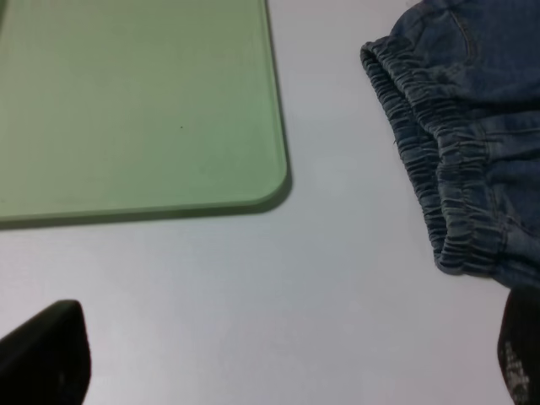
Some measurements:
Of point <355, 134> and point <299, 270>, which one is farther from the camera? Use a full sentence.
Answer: Of point <299, 270> and point <355, 134>, the camera is farther from point <355, 134>.
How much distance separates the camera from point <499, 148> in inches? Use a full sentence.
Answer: The camera is separated from point <499, 148> by 16.6 inches.
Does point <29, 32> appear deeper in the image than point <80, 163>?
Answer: yes
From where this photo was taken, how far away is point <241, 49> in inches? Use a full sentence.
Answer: The depth of point <241, 49> is 19.5 inches.
